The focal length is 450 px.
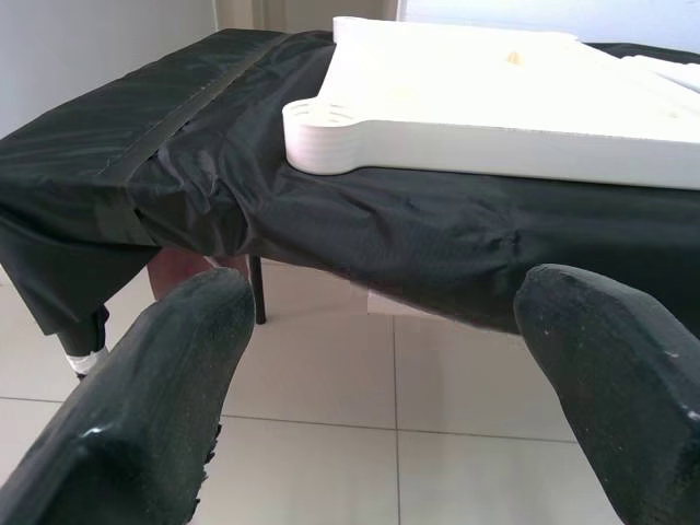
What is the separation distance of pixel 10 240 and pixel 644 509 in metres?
0.358

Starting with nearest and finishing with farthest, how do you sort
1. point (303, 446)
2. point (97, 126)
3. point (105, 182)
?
point (105, 182), point (97, 126), point (303, 446)

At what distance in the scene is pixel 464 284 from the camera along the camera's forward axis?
0.284 meters

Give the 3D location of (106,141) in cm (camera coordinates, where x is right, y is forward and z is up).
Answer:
(-17.9, 31.3, 8.6)

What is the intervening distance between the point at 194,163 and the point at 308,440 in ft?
2.338

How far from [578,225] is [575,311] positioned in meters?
0.225

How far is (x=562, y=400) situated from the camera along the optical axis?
86 millimetres

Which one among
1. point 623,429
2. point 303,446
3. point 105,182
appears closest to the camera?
point 623,429

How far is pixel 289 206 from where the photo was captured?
27.5 centimetres

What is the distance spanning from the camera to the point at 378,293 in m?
0.307

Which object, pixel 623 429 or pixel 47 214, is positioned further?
pixel 47 214

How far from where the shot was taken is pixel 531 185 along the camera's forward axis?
312 mm

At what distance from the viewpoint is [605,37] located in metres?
0.814

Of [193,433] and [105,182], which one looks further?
[105,182]

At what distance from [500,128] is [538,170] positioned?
0.143ft

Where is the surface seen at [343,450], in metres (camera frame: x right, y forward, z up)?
(-0.027, 0.854, -0.363)

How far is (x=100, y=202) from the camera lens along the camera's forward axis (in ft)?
0.902

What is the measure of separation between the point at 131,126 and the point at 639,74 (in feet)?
1.695

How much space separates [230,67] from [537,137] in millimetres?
404

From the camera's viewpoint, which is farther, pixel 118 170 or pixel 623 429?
pixel 118 170

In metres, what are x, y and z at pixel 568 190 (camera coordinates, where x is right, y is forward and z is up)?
(0.147, 0.309, 0.050)

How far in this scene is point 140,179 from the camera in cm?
27.3

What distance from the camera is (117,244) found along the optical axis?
0.299 m
